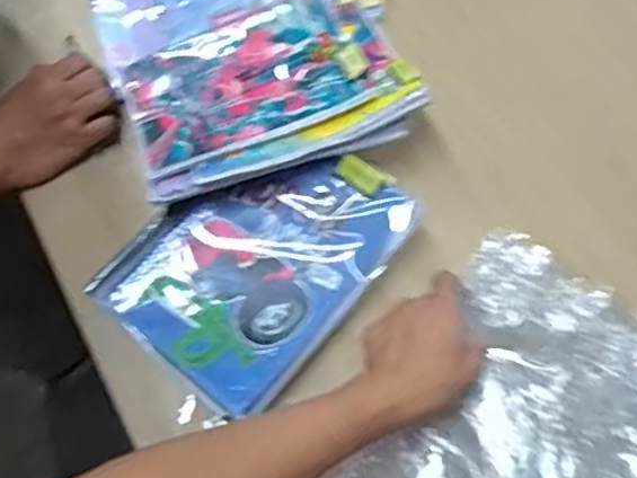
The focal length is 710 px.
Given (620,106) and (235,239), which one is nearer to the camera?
(235,239)

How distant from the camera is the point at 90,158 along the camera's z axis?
66.3cm

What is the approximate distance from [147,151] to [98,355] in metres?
0.185

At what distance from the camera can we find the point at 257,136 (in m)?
0.590

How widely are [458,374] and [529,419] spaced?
0.098m

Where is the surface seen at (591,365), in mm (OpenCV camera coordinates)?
(211, 97, 560)

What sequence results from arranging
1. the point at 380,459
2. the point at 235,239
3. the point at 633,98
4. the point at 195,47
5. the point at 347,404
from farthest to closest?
the point at 633,98, the point at 195,47, the point at 235,239, the point at 380,459, the point at 347,404

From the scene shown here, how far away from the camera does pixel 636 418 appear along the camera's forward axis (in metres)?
0.543

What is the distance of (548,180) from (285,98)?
368 mm

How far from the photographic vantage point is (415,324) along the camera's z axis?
52.2cm

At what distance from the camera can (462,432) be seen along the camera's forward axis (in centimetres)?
55.6

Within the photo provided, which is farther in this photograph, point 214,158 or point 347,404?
point 214,158

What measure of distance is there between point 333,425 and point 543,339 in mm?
217

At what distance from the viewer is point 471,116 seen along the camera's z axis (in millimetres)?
802

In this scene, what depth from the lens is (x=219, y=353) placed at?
551 mm

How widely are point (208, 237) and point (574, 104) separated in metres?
0.470

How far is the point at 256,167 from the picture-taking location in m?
0.573

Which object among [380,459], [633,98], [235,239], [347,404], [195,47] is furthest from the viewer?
[633,98]

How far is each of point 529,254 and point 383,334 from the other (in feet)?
0.478

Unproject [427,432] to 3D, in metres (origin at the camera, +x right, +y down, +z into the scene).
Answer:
(0.082, 0.144, 0.547)

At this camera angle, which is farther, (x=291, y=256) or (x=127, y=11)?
(x=127, y=11)

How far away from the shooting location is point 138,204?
0.642 meters

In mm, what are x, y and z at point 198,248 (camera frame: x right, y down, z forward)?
(-99, 7, 592)
